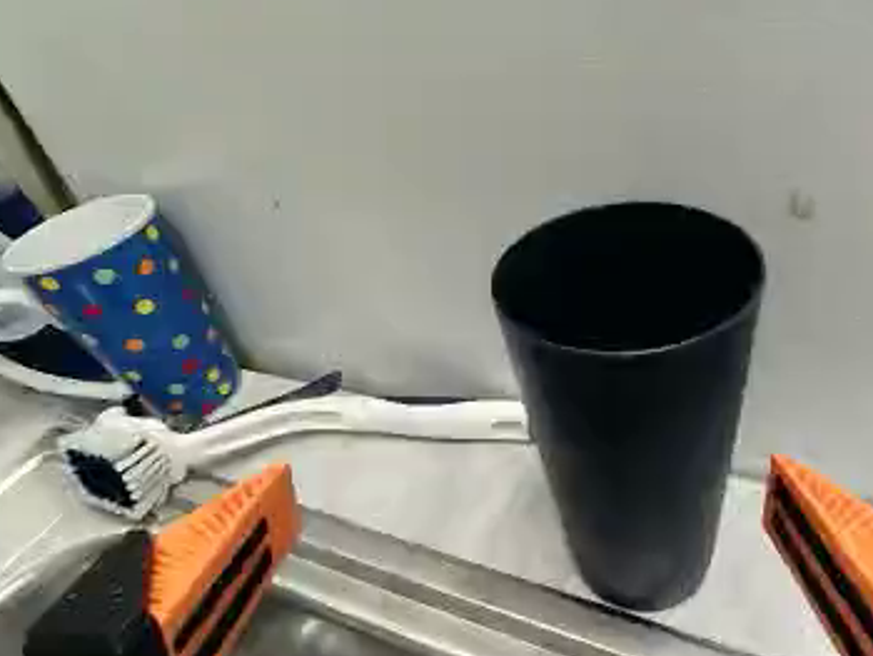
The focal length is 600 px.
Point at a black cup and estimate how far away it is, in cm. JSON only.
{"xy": [632, 300], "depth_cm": 24.1}
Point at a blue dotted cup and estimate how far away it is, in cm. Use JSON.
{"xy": [106, 270], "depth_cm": 34.4}
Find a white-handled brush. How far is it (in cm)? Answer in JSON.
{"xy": [128, 462], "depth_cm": 34.4}
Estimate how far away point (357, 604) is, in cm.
30.5
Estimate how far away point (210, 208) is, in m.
0.37
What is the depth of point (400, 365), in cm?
39.3
